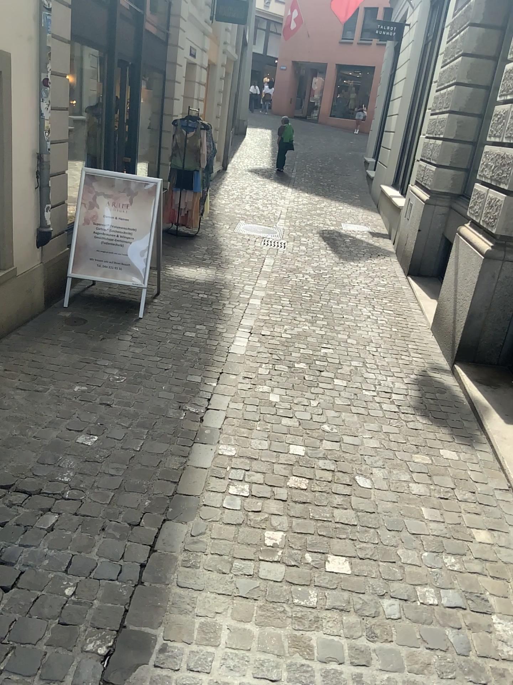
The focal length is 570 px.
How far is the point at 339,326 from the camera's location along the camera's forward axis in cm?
497

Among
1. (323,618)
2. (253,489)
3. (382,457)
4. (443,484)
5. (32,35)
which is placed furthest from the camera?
(32,35)

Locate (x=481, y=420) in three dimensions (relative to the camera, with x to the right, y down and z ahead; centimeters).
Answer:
(144, 54, 362)

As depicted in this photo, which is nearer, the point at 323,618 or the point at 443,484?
the point at 323,618

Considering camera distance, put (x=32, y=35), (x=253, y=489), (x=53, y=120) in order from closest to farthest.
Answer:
(x=253, y=489) < (x=32, y=35) < (x=53, y=120)

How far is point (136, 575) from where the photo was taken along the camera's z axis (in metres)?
2.06

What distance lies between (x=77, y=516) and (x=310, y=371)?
7.03 feet

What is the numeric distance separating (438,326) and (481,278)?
0.61 metres

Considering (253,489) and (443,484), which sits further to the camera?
(443,484)

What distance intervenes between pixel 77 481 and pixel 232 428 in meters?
0.96

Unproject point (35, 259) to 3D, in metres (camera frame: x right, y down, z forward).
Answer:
(-1.61, -0.55, 4.14)

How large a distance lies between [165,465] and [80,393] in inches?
33.4

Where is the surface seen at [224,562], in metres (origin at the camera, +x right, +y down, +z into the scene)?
(-0.12, 0.87, 2.19)

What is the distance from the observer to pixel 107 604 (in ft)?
6.30

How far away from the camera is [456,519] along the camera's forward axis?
2.61 metres

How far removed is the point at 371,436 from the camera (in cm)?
328

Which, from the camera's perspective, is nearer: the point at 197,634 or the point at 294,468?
the point at 197,634

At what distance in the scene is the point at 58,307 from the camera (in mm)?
4602

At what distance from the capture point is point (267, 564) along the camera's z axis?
2.21 meters

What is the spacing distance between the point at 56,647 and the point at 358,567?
3.73 feet

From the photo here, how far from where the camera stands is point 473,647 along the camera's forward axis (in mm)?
1940

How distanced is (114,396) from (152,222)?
1.95m

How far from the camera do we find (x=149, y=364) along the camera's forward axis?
3.82 meters
